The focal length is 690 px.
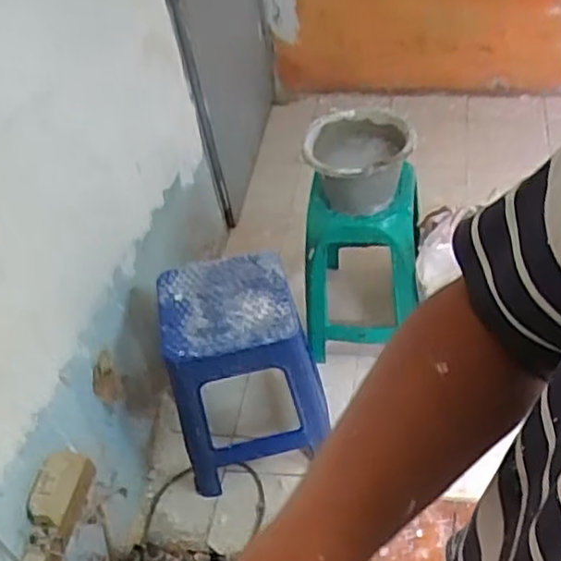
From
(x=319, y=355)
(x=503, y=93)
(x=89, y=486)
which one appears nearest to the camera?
(x=89, y=486)

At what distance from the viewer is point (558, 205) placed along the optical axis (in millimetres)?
320

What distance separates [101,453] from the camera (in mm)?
1434

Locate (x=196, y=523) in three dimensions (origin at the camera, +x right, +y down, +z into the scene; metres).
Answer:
(-0.193, 0.558, 1.551)

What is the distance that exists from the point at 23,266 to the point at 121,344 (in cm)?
25.5

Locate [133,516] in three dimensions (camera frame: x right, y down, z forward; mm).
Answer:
(-328, 529, 1529)

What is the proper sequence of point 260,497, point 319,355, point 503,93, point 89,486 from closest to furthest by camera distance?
point 89,486 < point 260,497 < point 319,355 < point 503,93

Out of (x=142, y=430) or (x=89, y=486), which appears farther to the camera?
(x=142, y=430)

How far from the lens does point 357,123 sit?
1629 mm

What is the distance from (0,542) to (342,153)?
3.336ft

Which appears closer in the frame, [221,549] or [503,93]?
[221,549]

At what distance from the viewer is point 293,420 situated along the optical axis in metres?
1.70

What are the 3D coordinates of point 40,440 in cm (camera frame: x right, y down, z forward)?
(-41.5, 28.1, 122.3)

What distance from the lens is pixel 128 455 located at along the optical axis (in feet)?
5.11

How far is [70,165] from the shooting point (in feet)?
4.72

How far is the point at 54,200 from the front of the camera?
4.851 ft

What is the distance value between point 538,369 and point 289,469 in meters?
1.31

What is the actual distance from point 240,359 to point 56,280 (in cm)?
48.1

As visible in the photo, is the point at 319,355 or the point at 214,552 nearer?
the point at 214,552

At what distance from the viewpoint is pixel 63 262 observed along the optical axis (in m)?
1.59

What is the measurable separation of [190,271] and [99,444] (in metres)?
0.40

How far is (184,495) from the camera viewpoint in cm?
160.4

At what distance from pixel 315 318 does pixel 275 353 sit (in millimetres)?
394
